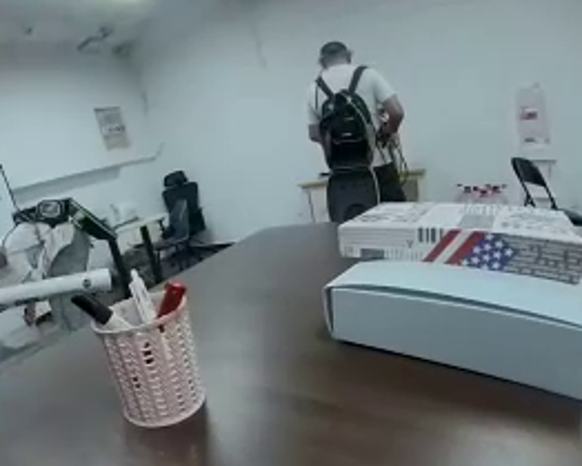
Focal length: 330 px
**Is it more than 1.1 m from the camera to the surface at (5,167)? Return JSON.**
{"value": true}

**So how far away from us is the surface at (209,351) in this picture? (Unit: m) Return JSON.**
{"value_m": 0.37}

**I'm wondering how far the surface at (209,351) is from the surface at (112,47). (Unit: m) Return JSON.**
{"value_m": 5.17}

**Is it the case that the surface at (374,376) is closer to the camera than the surface at (283,180)? Return JSON.**
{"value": true}

**Report the depth value at the surface at (83,138). (Unit: m) Return JSON.**
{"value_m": 3.53}

